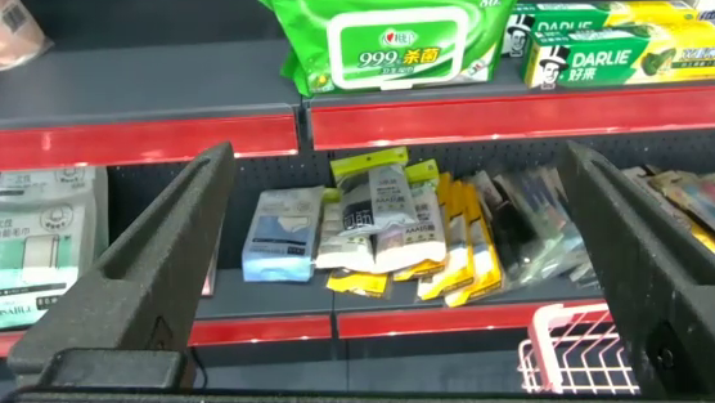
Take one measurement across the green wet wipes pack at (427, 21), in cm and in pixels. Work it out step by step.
True size ≈ 19.2 cm
Opposite edges: (284, 32), (509, 15)
Apparent size = √((509 - 284)² + (32 - 15)²) = 226 px
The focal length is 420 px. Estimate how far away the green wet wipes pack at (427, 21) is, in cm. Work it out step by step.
Depth = focal length × true size / apparent size = 420 × 19.2 / 226 = 35.7 cm
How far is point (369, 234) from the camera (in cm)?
77.4
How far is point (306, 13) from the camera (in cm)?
33.9
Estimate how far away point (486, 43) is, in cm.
37.6
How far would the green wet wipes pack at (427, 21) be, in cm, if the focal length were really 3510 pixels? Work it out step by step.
Depth = focal length × true size / apparent size = 3510 × 19.2 / 226 = 298.2 cm
